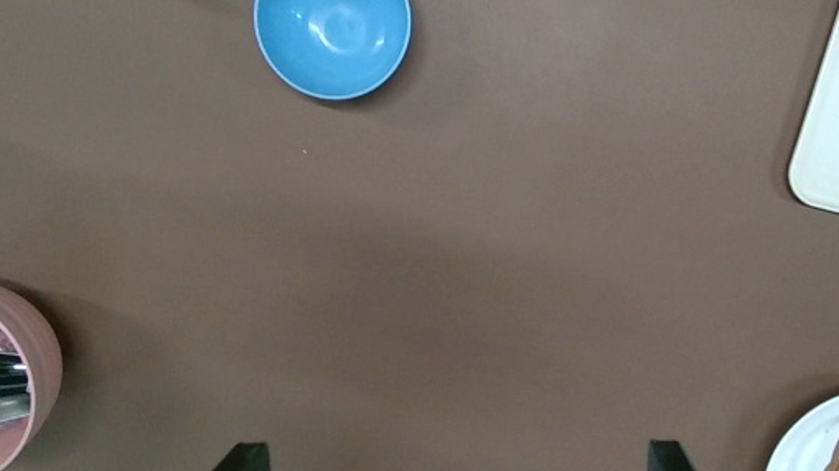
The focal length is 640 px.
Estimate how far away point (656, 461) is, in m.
0.140
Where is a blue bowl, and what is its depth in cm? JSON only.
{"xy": [333, 15], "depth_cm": 57.8}
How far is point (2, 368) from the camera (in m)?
0.602
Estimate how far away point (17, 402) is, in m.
0.602
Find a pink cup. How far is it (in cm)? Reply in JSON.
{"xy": [40, 338], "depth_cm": 58.3}
